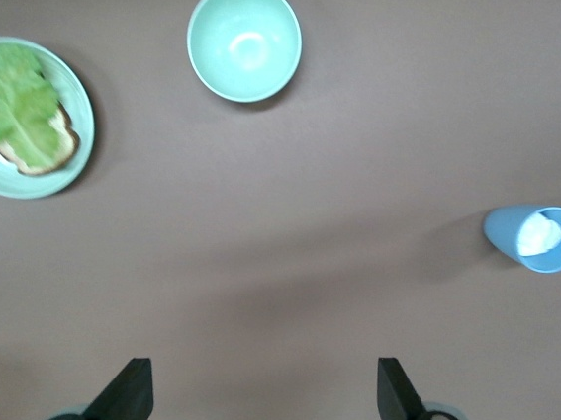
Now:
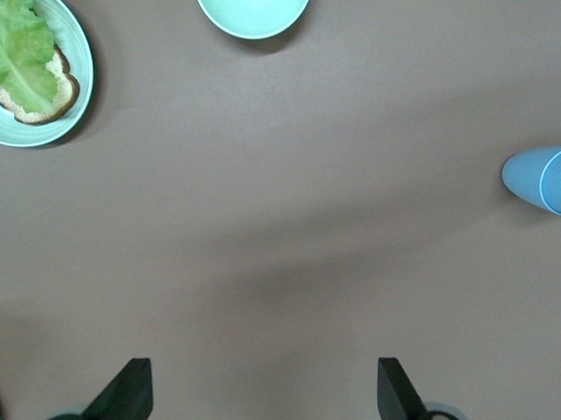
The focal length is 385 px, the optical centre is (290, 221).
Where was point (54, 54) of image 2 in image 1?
[58, 112]
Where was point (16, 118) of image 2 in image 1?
[18, 169]
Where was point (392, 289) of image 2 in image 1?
[379, 333]
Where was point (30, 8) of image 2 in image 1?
[37, 72]
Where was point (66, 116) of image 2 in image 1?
[66, 168]
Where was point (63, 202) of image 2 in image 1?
[60, 249]
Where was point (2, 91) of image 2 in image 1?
[7, 146]
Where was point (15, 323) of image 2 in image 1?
[6, 368]
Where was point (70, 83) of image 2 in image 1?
[71, 138]
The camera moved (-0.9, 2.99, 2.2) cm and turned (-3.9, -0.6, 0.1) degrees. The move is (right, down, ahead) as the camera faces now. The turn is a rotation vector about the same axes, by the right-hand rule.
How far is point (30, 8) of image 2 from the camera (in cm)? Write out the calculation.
Match in image 1: (37, 72)
Lens distortion: small
Without the rotation = (37, 72) rotated by (3.9, 0.6, -0.1) degrees = (35, 43)
Parallax in y = 43 - 8 = 35 px
Pixels from centre = 43 - 221 = -178 px
Depth = (focal length × move down - pixels from centre × move ahead) / parallax = (385 × 2.99 - (-178) × 2.2) / 35 = (1151.15 - (-391.6)) / 35 = 1542.75 / 35 = 44.1 cm
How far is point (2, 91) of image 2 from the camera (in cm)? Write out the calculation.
Match in image 1: (7, 146)
Lens distortion: small
Without the rotation = (7, 146) rotated by (3.9, 0.6, -0.1) degrees = (9, 120)
Parallax in y = 120 - 91 = 29 px
Pixels from centre = 120 - 221 = -101 px
Depth = (focal length × move down - pixels from centre × move ahead) / parallax = (385 × 2.99 - (-101) × 2.2) / 29 = (1151.15 - (-222.2)) / 29 = 1373.35 / 29 = 47.4 cm
